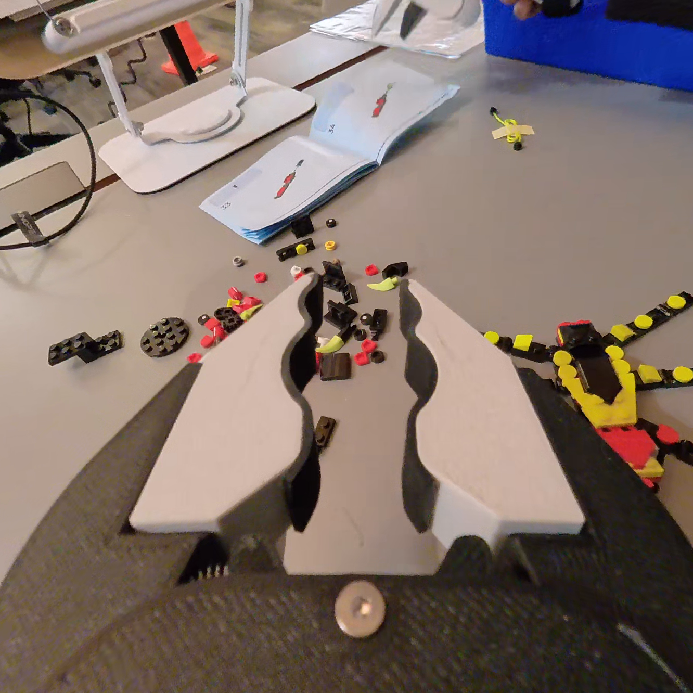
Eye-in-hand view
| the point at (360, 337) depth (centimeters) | 25.6 |
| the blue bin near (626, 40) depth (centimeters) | 34.7 |
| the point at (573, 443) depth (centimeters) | 7.5 |
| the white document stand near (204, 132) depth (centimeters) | 45.8 |
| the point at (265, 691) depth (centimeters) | 4.6 |
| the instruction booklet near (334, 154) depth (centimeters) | 36.8 |
